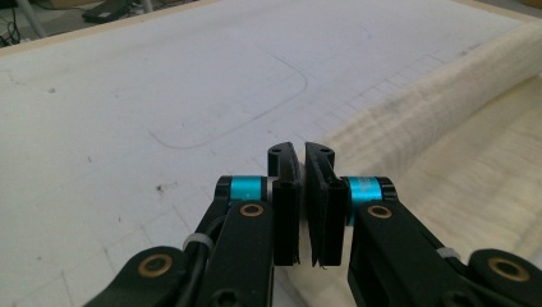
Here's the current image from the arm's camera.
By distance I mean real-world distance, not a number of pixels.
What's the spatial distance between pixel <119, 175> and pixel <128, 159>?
0.6 inches
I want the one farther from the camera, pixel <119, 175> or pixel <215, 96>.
pixel <215, 96>
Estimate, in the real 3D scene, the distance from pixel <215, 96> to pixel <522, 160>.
9.1 inches
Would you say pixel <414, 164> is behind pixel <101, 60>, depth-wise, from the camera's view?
no
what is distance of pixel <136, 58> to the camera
10.8 inches
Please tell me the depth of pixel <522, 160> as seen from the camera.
7.6 inches
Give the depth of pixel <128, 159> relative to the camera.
7.2 inches
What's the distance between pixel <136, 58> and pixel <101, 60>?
1.3 inches
